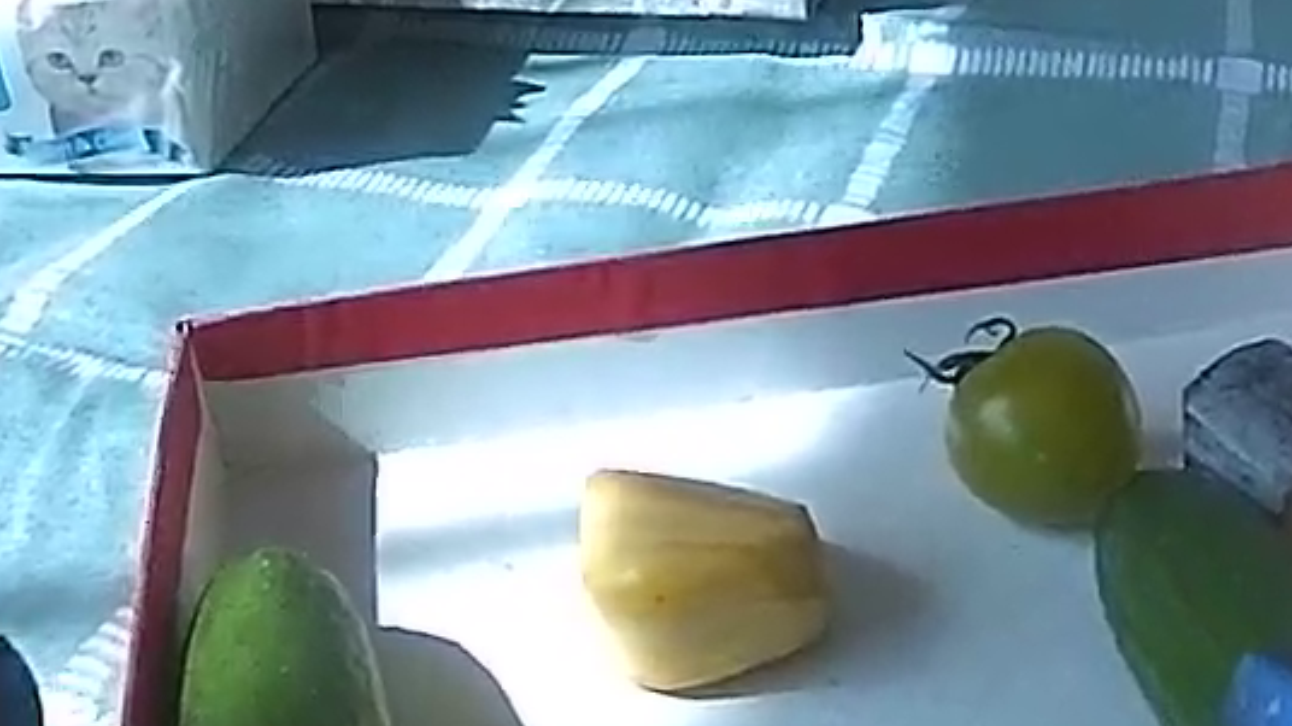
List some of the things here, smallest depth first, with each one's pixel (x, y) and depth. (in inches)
yellow corn piece: [695, 584], 10.8 in
green tomato: [1044, 423], 12.0 in

